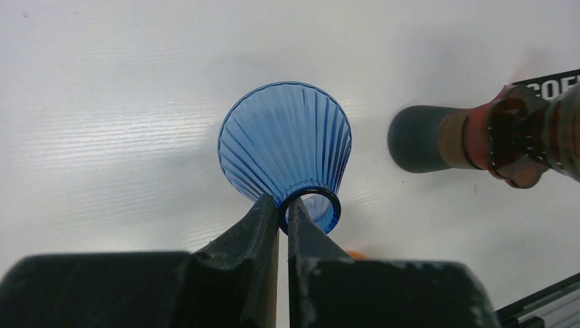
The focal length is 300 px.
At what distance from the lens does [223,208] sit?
1.046 feet

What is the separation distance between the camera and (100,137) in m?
0.275

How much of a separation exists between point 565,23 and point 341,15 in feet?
1.443

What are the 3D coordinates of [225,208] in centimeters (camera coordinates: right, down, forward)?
(-7.4, 4.5, 32.0)

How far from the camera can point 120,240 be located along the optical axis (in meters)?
0.285

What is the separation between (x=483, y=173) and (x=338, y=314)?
1.686 feet

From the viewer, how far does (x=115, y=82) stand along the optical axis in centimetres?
27.7

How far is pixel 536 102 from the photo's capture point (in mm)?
263

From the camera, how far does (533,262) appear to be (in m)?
0.511

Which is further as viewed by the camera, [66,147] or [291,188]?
[66,147]

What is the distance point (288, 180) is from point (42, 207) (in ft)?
0.827

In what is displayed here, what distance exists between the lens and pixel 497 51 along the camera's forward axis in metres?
0.453

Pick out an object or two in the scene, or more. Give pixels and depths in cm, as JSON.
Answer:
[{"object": "blue ribbed cone", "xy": [284, 140], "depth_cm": 16.2}]

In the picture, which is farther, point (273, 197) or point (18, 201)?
point (18, 201)

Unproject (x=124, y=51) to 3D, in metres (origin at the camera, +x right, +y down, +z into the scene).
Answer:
(-0.161, -0.110, 0.278)

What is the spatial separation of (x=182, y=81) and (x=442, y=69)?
0.347 metres

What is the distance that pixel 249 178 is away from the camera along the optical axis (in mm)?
162

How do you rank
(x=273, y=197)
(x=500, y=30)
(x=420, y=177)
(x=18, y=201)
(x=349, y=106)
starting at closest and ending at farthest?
(x=273, y=197)
(x=18, y=201)
(x=349, y=106)
(x=420, y=177)
(x=500, y=30)
